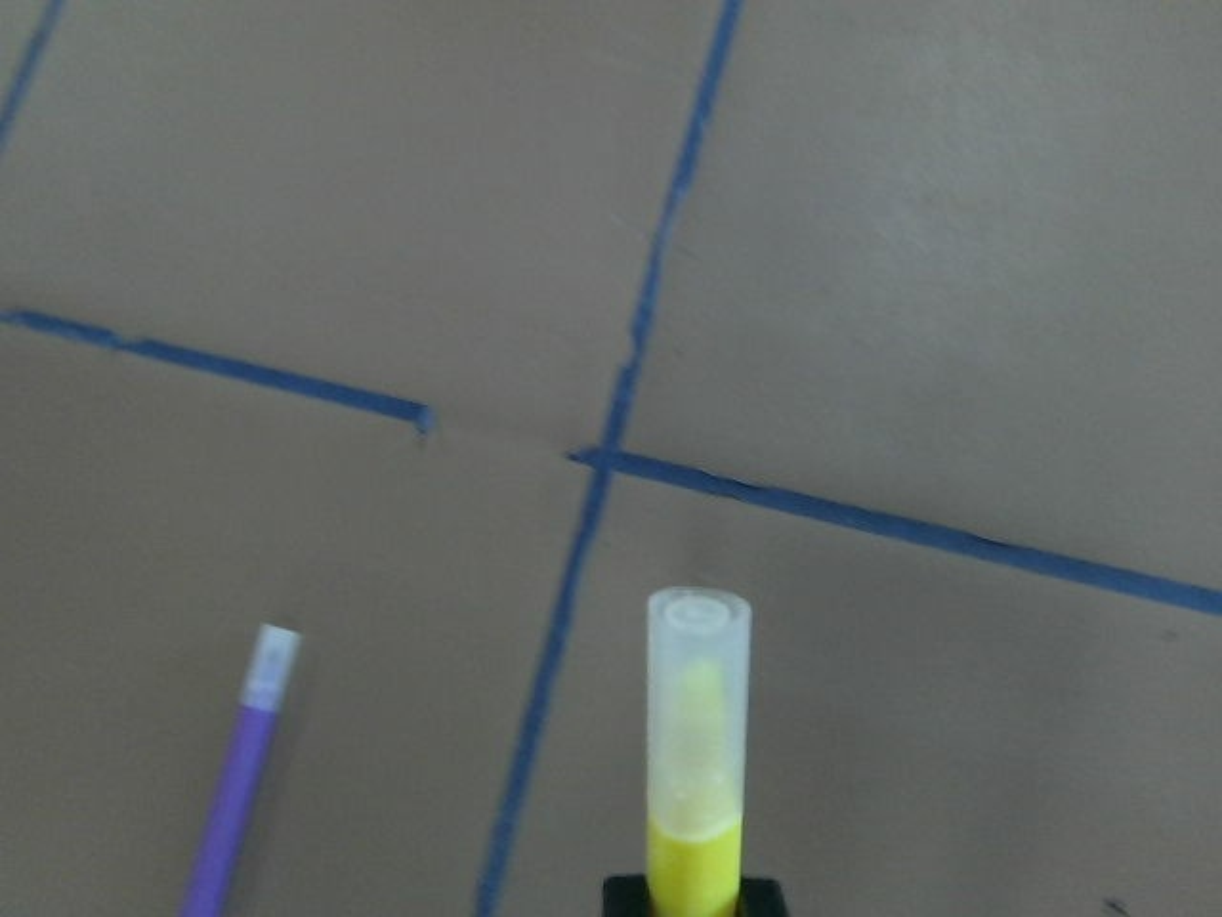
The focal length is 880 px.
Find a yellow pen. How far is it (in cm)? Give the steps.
Location: (697, 625)
Endpoints: (648, 752), (743, 752)
Size in the image = 743 - 648 = 95 px
Actual size ≈ 1.7 cm
Depth = focal length × actual size / size in the image = 880 × 1.7 / 95 = 15.7 cm
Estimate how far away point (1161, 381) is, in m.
0.374
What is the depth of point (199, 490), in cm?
43.0
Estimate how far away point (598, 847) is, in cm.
36.4
